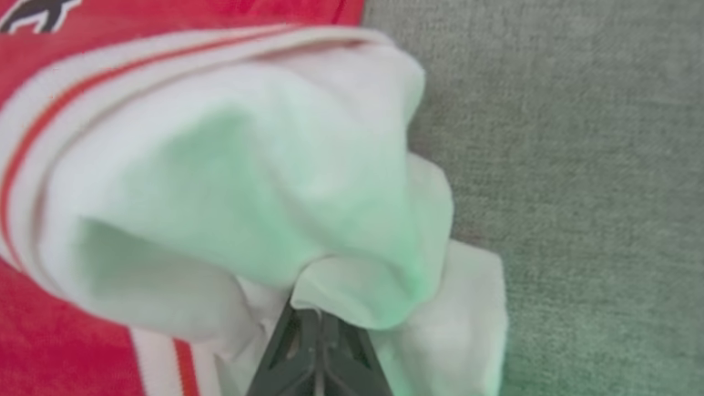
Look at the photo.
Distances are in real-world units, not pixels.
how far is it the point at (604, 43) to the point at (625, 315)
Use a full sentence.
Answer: The vector from the point at (604, 43) to the point at (625, 315) has a length of 0.060 m.
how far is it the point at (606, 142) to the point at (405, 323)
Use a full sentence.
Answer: The vector from the point at (606, 142) to the point at (405, 323) has a length of 0.058 m.
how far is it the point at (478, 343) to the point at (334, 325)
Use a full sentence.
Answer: The vector from the point at (478, 343) to the point at (334, 325) has a length of 0.028 m.
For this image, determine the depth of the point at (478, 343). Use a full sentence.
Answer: The range from the camera to the point at (478, 343) is 0.084 m.
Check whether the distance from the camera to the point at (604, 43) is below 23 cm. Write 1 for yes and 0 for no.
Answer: 1
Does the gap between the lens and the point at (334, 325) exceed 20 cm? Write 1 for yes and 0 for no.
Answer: 0
